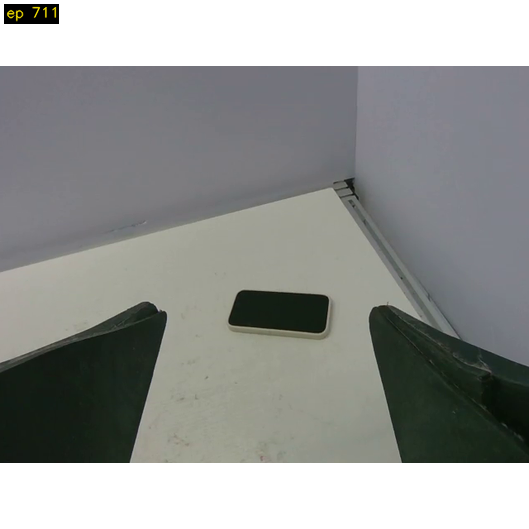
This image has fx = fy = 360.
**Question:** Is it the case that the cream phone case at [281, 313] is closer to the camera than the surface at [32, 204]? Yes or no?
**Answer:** Yes.

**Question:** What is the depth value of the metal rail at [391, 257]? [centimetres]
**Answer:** 60.9 cm.

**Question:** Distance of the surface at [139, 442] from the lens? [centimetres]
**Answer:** 43.9 cm.

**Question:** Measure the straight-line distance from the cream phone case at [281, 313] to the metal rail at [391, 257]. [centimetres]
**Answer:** 22.2 cm.

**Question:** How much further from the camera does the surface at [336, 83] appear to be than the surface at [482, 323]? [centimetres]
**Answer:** 20.1 cm.

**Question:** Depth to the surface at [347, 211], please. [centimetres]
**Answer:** 69.5 cm.

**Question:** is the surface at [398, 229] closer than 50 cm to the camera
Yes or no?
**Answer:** No.

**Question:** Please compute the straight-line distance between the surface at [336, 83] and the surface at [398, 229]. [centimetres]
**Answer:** 29.2 cm.

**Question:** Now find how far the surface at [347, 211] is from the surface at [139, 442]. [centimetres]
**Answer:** 51.6 cm.

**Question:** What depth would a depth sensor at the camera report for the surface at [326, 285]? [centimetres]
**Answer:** 57.3 cm.

